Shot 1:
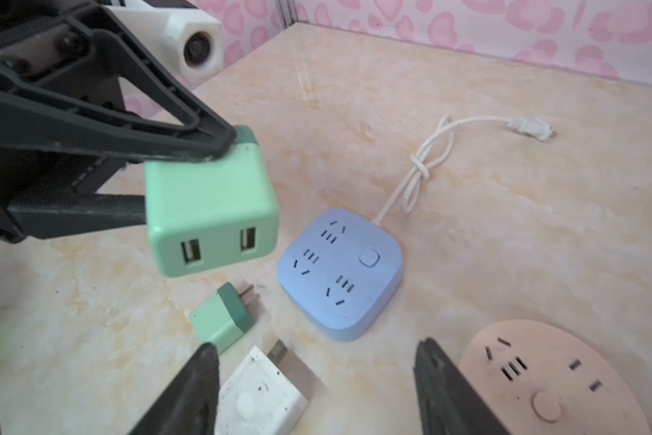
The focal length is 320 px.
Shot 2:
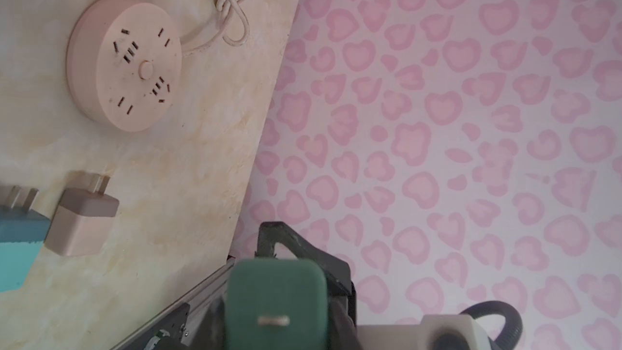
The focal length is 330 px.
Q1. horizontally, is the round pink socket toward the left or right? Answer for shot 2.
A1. left

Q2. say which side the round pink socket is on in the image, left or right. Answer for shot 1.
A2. right

